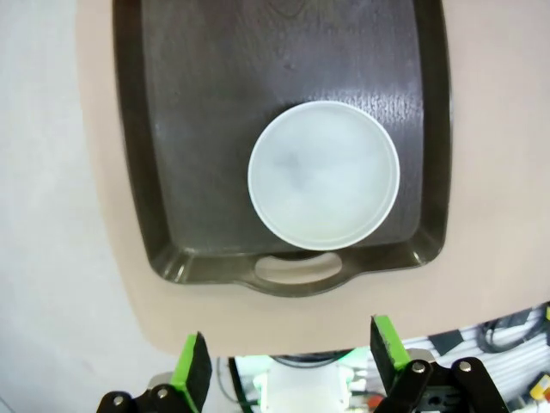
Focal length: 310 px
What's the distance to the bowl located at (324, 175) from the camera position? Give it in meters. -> Maybe 0.273 m.
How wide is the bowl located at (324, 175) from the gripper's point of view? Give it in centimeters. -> I'd say 13.7 cm.
